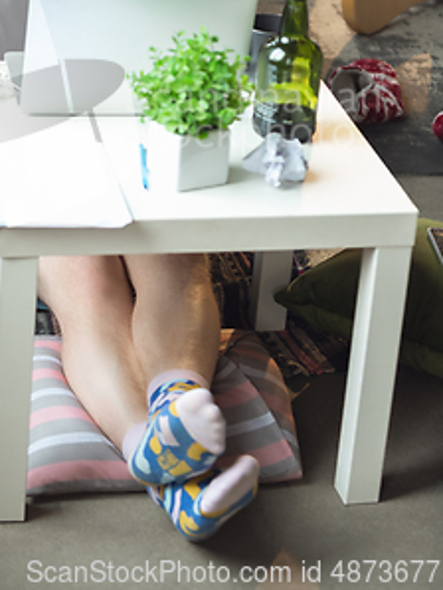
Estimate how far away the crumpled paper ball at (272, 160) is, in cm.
271.8
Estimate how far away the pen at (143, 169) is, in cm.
270.3
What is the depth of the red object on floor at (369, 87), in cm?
405.8
